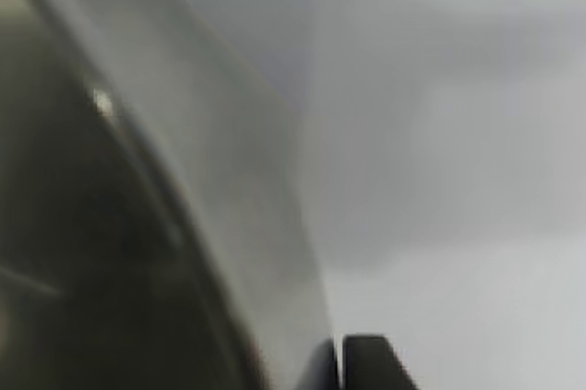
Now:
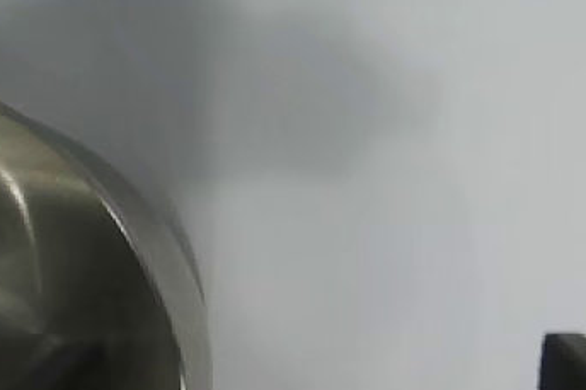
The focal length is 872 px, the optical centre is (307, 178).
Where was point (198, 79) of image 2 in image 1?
out of view
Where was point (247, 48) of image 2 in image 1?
out of view
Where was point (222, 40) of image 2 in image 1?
out of view
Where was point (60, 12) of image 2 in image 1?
out of view
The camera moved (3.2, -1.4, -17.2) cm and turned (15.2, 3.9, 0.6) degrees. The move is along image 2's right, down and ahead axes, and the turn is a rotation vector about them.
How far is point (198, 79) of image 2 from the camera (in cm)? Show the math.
Match in image 1: out of view, so can't triangulate
Estimated depth: about 33.8 cm
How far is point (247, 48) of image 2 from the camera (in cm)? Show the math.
Match in image 1: out of view, so can't triangulate
Estimated depth: about 33.4 cm
